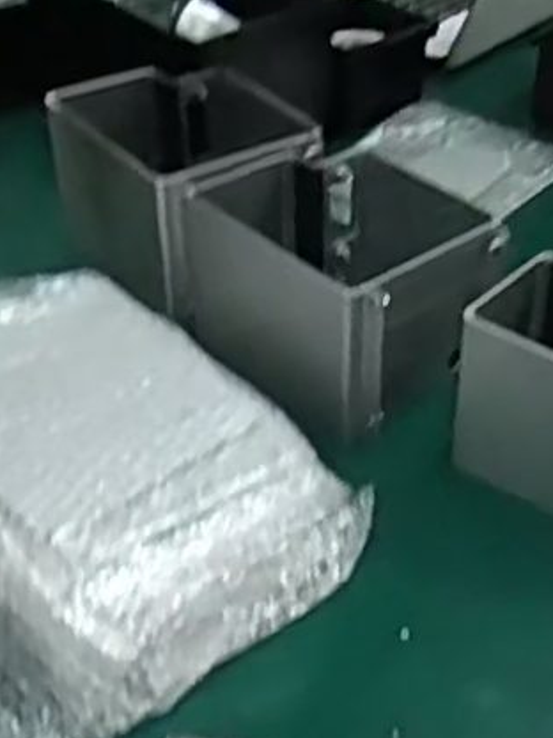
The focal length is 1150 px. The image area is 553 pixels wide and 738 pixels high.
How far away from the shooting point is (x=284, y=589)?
55.1 centimetres

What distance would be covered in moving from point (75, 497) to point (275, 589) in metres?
0.10

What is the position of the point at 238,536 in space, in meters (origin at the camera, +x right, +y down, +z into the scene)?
(-0.017, 0.078, 0.534)

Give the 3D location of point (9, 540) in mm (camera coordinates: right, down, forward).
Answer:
(-117, 76, 516)

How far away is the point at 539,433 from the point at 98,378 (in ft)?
0.76

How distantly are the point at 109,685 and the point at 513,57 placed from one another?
28.09 inches

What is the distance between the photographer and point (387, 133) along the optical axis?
3.205 ft

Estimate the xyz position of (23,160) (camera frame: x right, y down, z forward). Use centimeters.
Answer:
(-19.9, -16.4, 95.2)

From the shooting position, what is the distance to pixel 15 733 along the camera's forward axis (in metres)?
0.51

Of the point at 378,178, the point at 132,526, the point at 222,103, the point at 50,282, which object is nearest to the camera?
the point at 132,526

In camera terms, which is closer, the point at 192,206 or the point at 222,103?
the point at 192,206

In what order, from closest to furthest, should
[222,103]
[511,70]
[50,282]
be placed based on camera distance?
[50,282] < [222,103] < [511,70]

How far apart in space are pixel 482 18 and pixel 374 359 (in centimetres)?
50.9

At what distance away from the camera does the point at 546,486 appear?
607 millimetres

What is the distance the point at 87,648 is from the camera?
494mm

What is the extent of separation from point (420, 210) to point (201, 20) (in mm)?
257

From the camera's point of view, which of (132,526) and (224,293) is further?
(224,293)

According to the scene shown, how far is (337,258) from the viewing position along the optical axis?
78.4 cm

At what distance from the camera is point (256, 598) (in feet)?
1.77

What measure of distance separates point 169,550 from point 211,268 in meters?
0.24

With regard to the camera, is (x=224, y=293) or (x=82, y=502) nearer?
(x=82, y=502)

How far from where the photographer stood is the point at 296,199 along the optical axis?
74.9cm

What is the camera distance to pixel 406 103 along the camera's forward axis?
1014 millimetres
